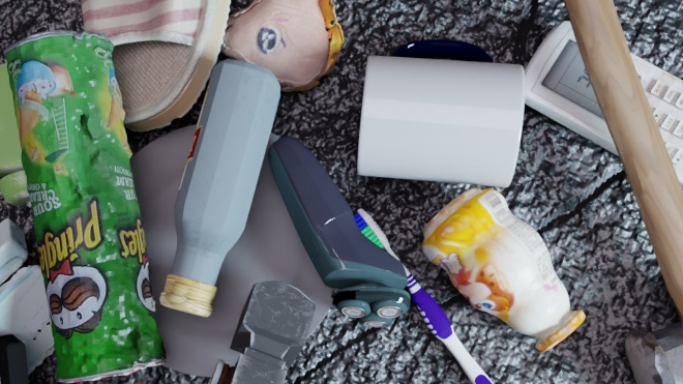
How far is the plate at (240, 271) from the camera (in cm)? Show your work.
Edges: (143, 148), (234, 365)
Real size parallel to the image plane ≈ 16.4 cm
Size in pixels = √((234 - 143)² + (365 - 148)²) = 235 px
Focal length ≈ 950 px
Depth = focal length · real size / size in pixels = 950 · 16.4 / 235 = 66.3 cm
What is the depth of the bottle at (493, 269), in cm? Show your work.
Edges: (445, 205), (567, 337)
Real size parallel to the image plane ≈ 11.4 cm
Size in pixels = √((567 - 445)² + (337 - 205)²) = 180 px
Depth = focal length · real size / size in pixels = 950 · 11.4 / 180 = 60.2 cm
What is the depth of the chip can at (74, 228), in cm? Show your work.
Edges: (56, 31), (111, 377)
Real size parallel to the image plane ≈ 22.8 cm
Size in pixels = √((111 - 56)² + (377 - 31)²) = 350 px
Depth = focal length · real size / size in pixels = 950 · 22.8 / 350 = 61.9 cm
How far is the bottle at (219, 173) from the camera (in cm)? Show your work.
Edges: (252, 64), (182, 313)
Real size parallel to the image plane ≈ 17.0 cm
Size in pixels = √((252 - 182)² + (313 - 64)²) = 259 px
Depth = focal length · real size / size in pixels = 950 · 17.0 / 259 = 62.4 cm
